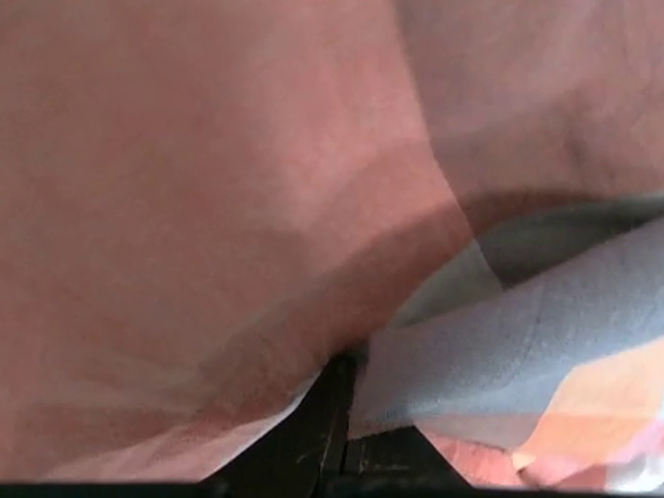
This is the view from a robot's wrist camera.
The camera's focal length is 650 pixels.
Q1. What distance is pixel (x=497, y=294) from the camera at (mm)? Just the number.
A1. 140

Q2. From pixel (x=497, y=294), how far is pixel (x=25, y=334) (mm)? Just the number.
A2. 92

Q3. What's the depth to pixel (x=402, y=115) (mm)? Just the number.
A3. 115

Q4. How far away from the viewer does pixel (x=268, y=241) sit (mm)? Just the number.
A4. 114

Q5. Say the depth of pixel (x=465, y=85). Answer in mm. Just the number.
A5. 116

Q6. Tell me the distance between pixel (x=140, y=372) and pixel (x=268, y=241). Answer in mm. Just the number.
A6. 34

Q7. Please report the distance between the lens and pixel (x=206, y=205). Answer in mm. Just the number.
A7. 109

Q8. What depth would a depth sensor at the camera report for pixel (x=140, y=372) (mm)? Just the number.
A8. 119

